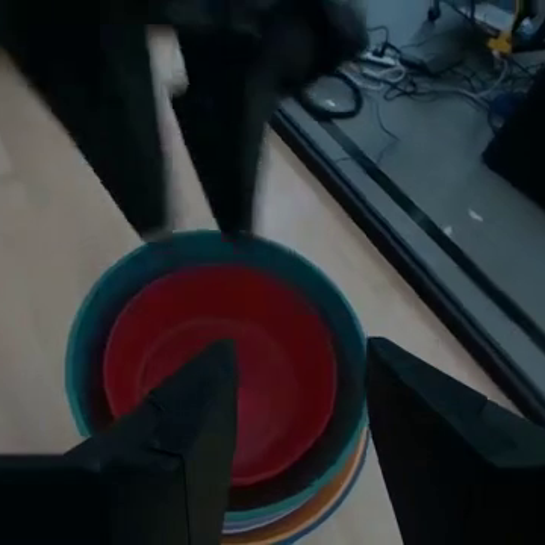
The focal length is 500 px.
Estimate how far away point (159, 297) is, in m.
0.280
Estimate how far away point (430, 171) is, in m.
1.861
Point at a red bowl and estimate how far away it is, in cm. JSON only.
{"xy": [209, 303], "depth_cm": 29.1}
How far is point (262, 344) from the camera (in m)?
0.289
